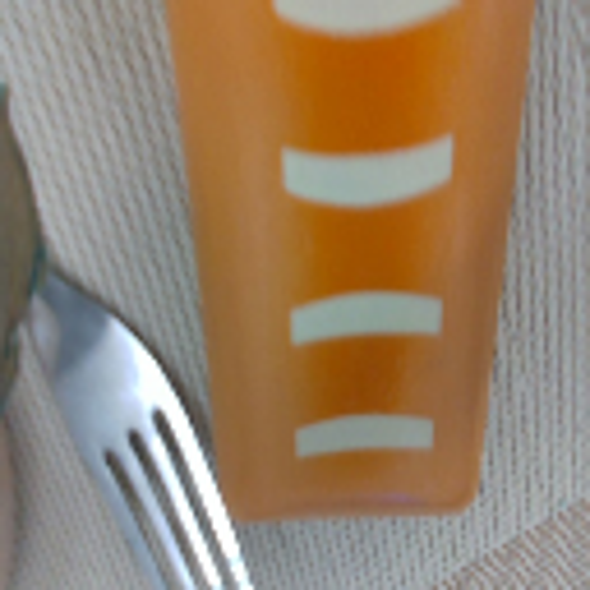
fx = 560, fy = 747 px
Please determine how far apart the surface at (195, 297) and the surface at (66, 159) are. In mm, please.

28 mm

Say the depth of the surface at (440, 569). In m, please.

0.124 m

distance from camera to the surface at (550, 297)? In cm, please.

10.2 cm

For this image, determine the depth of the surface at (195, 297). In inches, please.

4.0 in

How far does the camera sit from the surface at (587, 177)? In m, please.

0.095 m

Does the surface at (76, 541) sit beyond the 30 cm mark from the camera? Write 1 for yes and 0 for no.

0

